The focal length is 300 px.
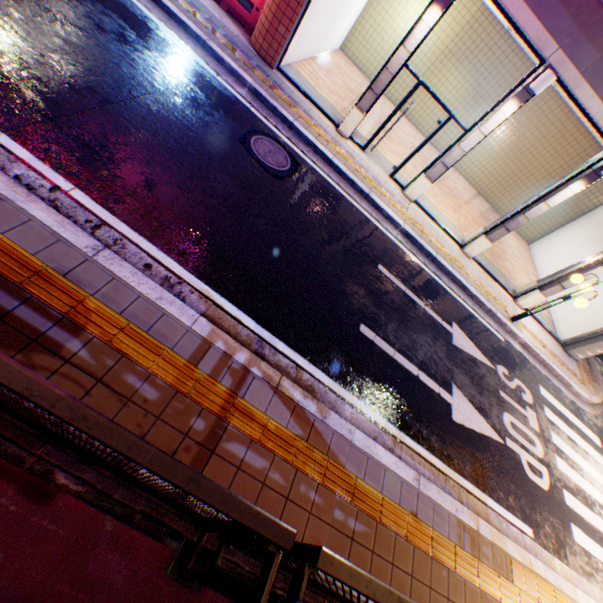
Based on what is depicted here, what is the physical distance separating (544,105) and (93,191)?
17009mm

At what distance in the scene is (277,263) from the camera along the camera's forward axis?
5484mm

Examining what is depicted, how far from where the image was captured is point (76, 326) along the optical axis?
10.3 feet

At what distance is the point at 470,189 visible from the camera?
1534 cm

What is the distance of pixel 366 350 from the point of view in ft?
18.8

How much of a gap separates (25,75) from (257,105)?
475 centimetres

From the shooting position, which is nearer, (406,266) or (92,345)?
(92,345)

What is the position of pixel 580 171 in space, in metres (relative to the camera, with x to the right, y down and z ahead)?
(7.43, -3.45, 8.02)

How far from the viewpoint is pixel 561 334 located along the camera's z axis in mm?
11836

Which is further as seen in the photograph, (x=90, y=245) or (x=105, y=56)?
(x=105, y=56)

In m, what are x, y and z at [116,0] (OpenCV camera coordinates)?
(-3.99, -6.49, 6.50)

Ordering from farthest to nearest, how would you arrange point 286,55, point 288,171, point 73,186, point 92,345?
point 286,55 → point 288,171 → point 73,186 → point 92,345

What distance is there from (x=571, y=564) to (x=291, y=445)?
7.02m

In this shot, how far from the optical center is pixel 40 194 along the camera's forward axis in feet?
12.3

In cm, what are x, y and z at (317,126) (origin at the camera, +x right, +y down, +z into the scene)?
(47, -503, 868)

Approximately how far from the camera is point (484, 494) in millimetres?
5676

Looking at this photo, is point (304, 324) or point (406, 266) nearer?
point (304, 324)

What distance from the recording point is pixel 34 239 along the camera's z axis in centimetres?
328

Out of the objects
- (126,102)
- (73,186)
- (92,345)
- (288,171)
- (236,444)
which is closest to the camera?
(92,345)

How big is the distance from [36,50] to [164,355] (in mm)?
5390

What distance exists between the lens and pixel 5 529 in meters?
1.62

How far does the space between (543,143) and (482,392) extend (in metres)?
12.9

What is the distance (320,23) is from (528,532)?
561 inches
